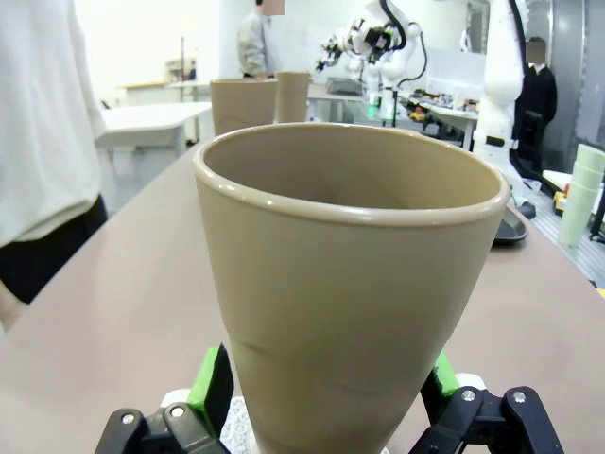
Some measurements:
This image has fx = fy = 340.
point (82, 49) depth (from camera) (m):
0.54
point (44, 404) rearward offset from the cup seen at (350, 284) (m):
0.10
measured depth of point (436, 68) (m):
2.16
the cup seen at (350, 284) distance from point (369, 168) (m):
0.07
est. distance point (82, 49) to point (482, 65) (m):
2.29
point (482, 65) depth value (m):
1.92
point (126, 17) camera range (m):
3.76
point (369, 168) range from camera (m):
0.12
